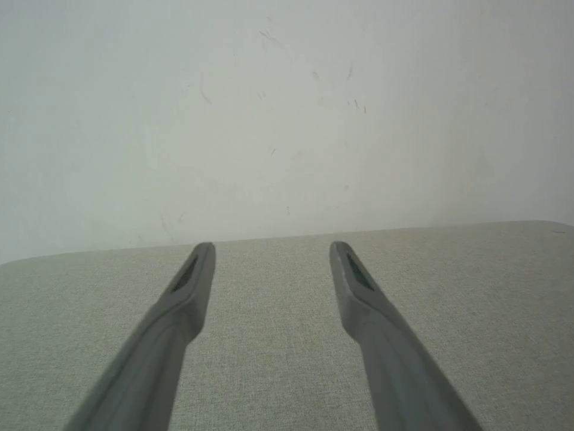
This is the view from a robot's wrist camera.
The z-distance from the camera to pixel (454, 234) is 19.0 inches.
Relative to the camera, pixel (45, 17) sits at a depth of 16.9 inches.
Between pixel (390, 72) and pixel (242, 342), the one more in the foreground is pixel (242, 342).
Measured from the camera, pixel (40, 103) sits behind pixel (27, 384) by 9.5 inches.
